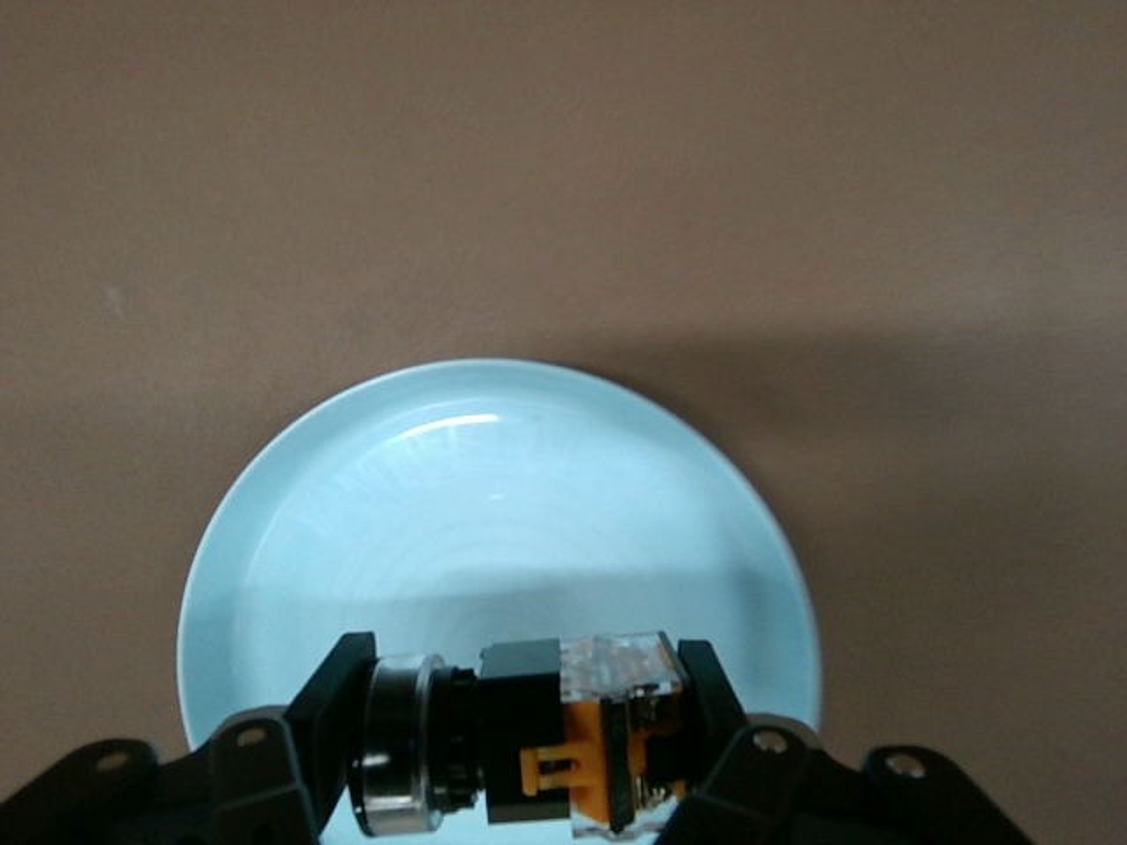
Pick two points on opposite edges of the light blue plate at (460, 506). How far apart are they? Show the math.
Actual size: about 16.3 cm
Edges: (195, 558), (781, 536)
Size in the image = sqrt((781 - 195)^2 + (558 - 536)^2) = 586 px
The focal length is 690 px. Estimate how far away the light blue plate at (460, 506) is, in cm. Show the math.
Depth = focal length * actual size / size in the image = 690 * 16.3 / 586 = 19.2 cm
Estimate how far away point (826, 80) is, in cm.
19.1
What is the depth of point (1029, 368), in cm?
19.5
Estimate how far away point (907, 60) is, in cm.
18.9
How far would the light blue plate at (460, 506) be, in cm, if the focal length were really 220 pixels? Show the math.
Depth = focal length * actual size / size in the image = 220 * 16.3 / 586 = 6.1 cm
